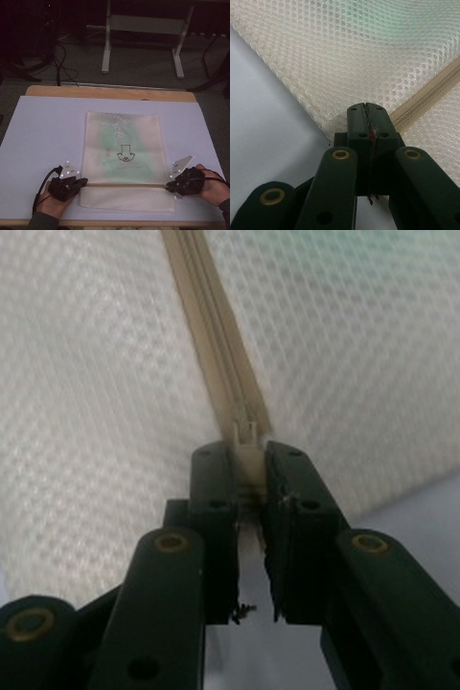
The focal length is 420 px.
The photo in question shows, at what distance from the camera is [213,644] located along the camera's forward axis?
12.3 cm

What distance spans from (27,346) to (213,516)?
94mm

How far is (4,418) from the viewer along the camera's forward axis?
0.126 metres

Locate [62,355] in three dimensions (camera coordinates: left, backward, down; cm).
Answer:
(5.3, -12.8, -3.3)

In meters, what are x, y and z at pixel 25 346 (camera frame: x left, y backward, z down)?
(0.065, -0.128, -0.036)

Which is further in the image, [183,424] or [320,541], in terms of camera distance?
[183,424]

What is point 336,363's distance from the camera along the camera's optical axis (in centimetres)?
12.9

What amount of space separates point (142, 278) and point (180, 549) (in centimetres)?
9.7

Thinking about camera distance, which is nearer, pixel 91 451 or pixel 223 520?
pixel 223 520

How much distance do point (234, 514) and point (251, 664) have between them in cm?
7.0

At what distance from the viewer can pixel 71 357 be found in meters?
0.128

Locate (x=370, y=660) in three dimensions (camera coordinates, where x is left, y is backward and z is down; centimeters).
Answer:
(-2.0, -6.2, 2.9)

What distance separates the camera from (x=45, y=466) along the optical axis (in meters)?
0.124

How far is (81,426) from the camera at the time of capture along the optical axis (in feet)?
0.413

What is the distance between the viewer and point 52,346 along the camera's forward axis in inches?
5.04

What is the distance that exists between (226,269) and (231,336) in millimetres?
22

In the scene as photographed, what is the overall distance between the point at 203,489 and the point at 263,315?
71mm

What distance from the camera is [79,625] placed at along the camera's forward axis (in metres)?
0.058

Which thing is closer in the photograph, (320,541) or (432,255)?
(320,541)

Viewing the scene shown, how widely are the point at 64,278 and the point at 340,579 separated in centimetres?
12.1

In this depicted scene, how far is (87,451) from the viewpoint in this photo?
125mm
